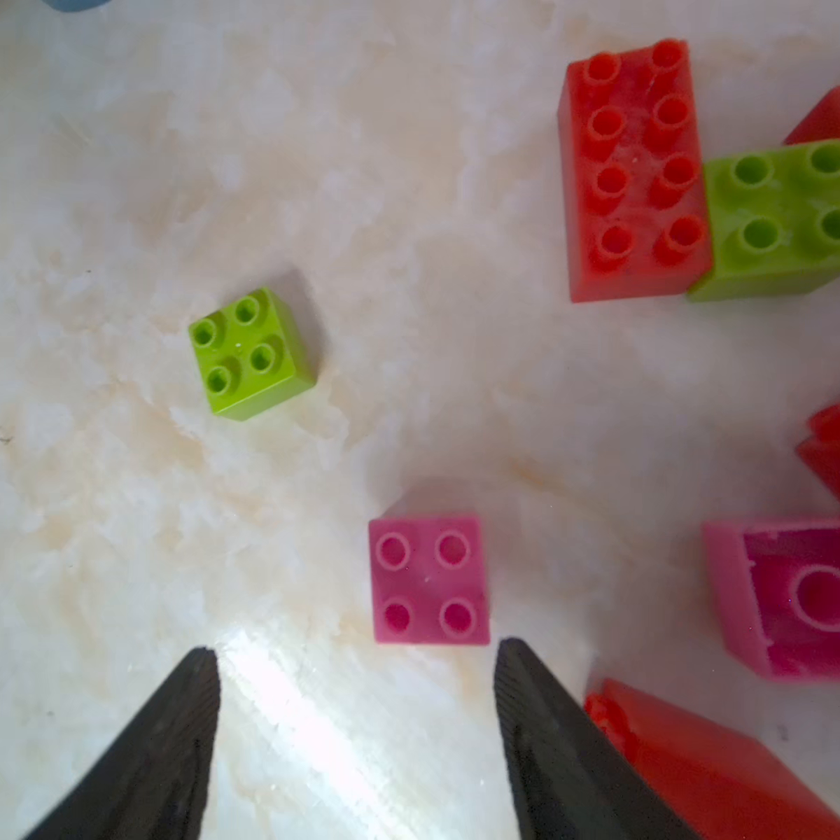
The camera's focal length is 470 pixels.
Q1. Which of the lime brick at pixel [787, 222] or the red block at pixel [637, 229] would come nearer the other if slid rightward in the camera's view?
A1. The red block.

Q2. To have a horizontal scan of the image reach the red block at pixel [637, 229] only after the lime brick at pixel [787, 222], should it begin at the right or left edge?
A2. Right.

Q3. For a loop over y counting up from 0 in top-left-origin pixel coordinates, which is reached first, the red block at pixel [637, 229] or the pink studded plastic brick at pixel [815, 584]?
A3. The red block.

